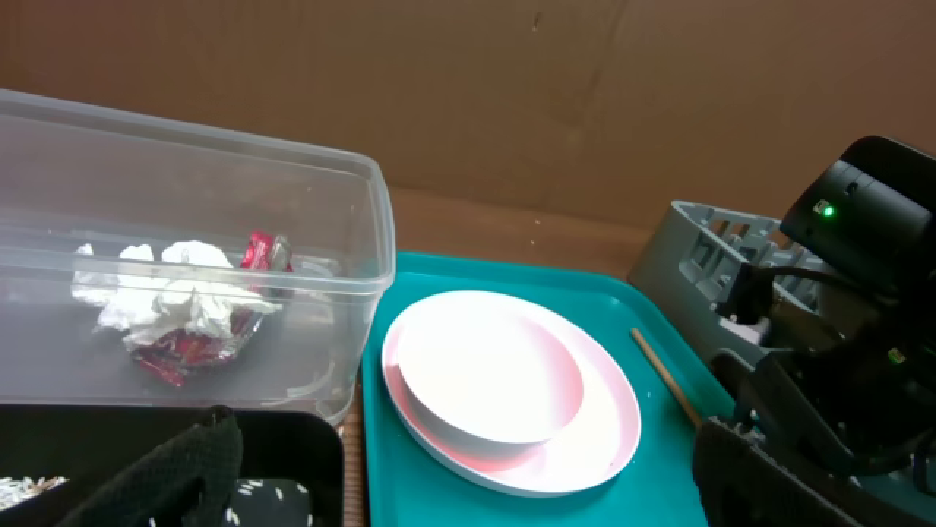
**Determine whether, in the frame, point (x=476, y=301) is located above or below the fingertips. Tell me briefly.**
In the frame, point (x=476, y=301) is above the fingertips.

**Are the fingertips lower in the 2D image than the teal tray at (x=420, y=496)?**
No.

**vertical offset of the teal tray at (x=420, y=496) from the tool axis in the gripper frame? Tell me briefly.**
Just 0.156 metres down.

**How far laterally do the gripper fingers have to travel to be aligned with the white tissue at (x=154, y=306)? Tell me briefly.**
Just about 0.145 metres to the left.

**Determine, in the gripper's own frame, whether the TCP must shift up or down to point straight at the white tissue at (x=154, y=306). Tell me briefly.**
Move the gripper down.

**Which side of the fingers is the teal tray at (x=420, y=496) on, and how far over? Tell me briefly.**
For the teal tray at (x=420, y=496): 0.026 metres to the left.

